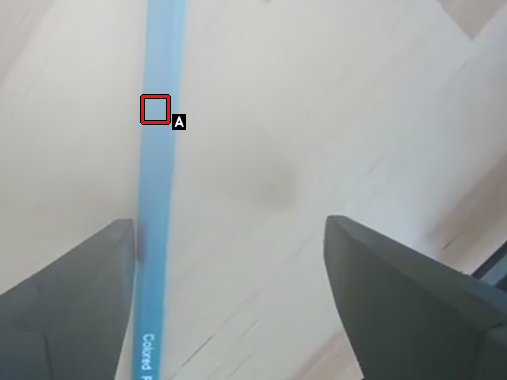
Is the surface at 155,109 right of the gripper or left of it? left
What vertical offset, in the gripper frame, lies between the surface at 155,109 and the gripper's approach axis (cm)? 3 up
